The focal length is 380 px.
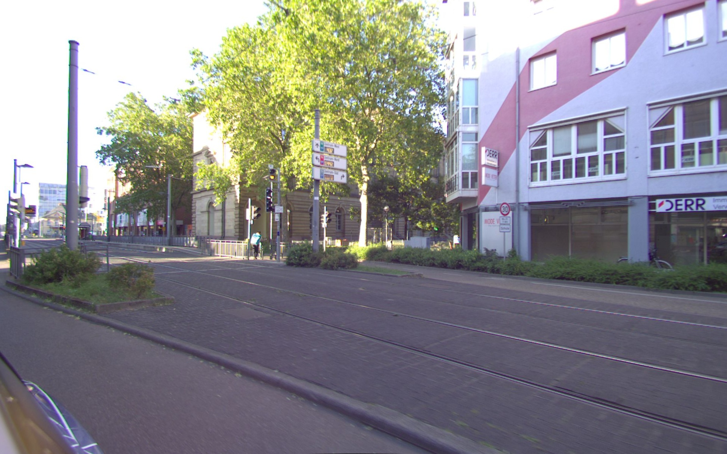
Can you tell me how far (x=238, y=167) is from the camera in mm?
31962

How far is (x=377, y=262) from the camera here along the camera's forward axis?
73.7 feet

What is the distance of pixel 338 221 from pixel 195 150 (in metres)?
19.3

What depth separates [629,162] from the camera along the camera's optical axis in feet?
47.0

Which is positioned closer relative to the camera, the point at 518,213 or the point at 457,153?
the point at 518,213

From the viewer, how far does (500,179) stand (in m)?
18.1

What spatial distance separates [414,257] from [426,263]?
3.69 ft

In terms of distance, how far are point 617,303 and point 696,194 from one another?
22.3ft

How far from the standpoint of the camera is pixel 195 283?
12082 mm

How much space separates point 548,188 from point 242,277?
13.3 metres

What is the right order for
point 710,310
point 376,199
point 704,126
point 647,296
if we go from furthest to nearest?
point 376,199, point 704,126, point 647,296, point 710,310

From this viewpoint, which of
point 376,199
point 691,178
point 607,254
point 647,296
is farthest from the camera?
point 376,199

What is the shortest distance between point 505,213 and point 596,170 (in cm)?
386

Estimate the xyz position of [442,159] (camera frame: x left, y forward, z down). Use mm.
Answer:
(-4625, 20651, -3532)

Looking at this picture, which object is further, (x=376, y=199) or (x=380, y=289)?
(x=376, y=199)

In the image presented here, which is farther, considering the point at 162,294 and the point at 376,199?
the point at 376,199

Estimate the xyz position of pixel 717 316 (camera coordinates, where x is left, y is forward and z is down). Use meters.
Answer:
(-7.40, 7.78, 1.83)

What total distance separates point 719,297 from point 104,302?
1580 centimetres

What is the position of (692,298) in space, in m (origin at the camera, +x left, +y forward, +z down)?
(-9.79, 11.04, 2.06)

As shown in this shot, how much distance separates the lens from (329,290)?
10.5 m

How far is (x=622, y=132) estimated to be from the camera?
14.5 meters

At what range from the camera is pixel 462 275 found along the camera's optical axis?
1759cm

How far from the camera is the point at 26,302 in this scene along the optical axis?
27.7 feet
